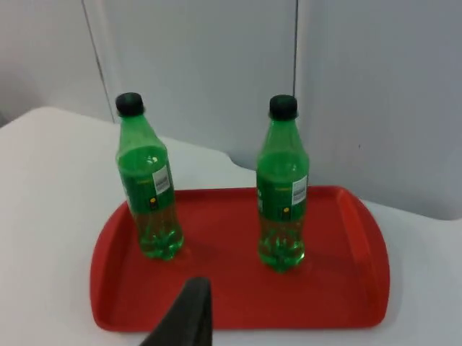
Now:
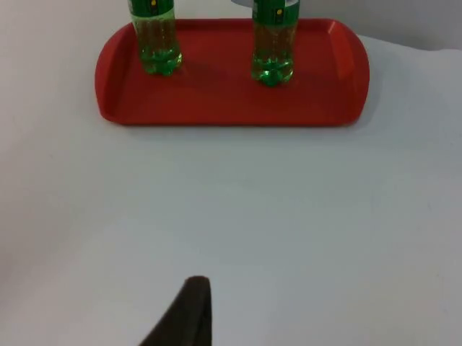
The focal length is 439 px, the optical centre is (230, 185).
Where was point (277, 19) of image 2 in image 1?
[284, 216]
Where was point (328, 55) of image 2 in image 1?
[339, 228]
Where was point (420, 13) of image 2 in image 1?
[433, 182]
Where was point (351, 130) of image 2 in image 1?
[377, 333]
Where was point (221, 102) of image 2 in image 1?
[228, 296]
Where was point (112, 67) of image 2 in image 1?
[109, 257]
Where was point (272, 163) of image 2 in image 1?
out of view
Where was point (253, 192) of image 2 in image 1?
out of view
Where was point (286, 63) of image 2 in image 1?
[296, 246]
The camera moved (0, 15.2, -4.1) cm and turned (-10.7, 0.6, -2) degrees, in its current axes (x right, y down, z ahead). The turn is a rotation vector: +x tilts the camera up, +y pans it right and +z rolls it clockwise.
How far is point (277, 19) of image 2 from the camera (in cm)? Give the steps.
Match in image 1: (284, 216)
Lens distortion: small
Corrected for the turn = (284, 216) rotated by (10.7, -0.6, 2) degrees = (280, 136)
Parallax in y = 136 - 19 = 117 px
Pixels from centre = 136 - 185 = -49 px
Depth = (focal length * move down - pixels from centre * move ahead) / parallax = (439 * 15.2 - (-49) * (-4.1)) / 117 = (6672.8 - 200.9) / 117 = 6471.9 / 117 = 55.3 cm
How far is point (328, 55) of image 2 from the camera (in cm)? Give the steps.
Match in image 1: (339, 228)
Lens distortion: small
Corrected for the turn = (339, 228) rotated by (10.7, -0.6, 2) degrees = (334, 149)
Parallax in y = 149 - 55 = 94 px
Pixels from centre = 149 - 185 = -36 px
Depth = (focal length * move down - pixels from centre * move ahead) / parallax = (439 * 15.2 - (-36) * (-4.1)) / 94 = (6672.8 - 147.6) / 94 = 6525.2 / 94 = 69.4 cm
